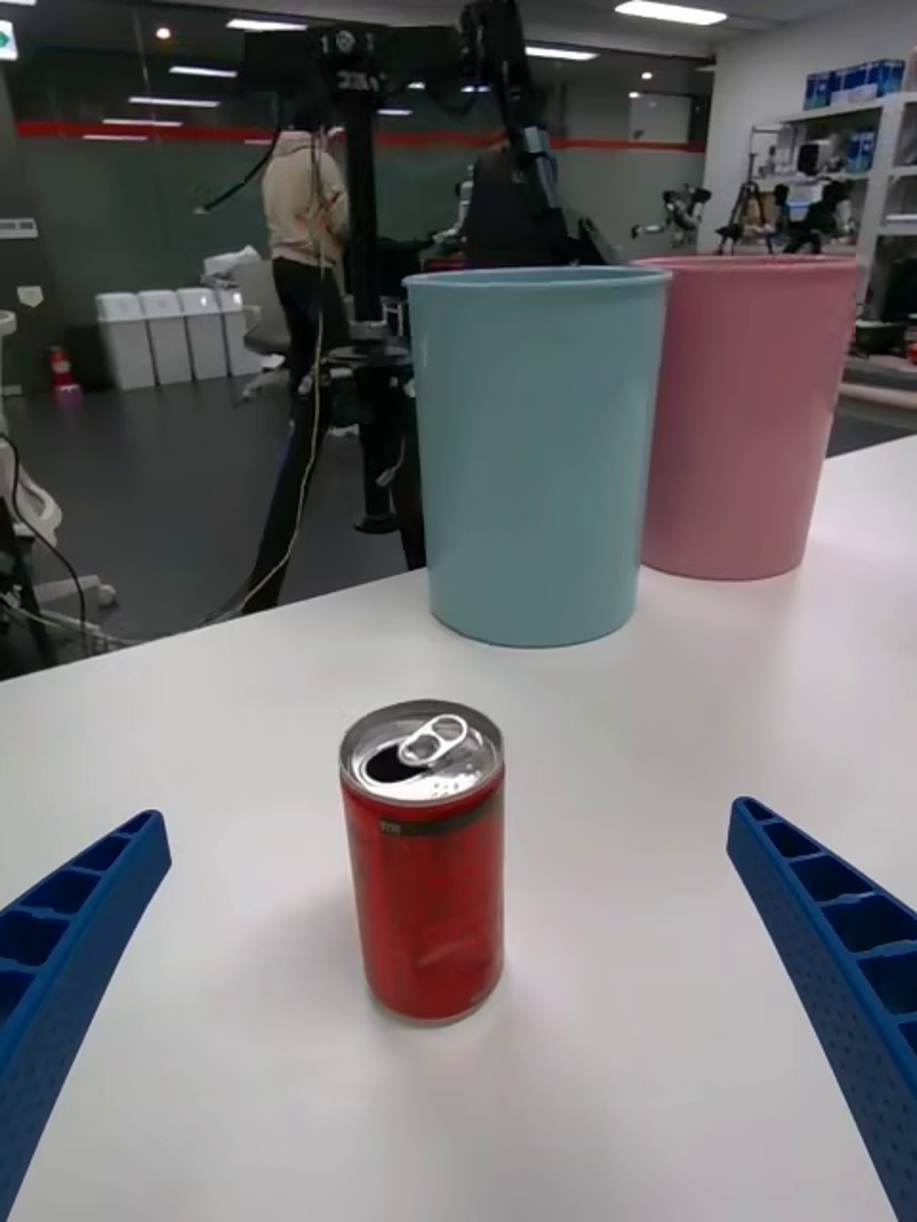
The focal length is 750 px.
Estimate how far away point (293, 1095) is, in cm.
23.9
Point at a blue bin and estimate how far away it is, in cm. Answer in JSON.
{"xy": [535, 459], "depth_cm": 43.4}
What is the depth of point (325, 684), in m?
0.466
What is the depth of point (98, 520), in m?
3.300
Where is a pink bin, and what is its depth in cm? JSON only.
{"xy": [738, 421], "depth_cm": 52.1}
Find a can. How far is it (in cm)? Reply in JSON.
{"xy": [425, 862], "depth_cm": 22.4}
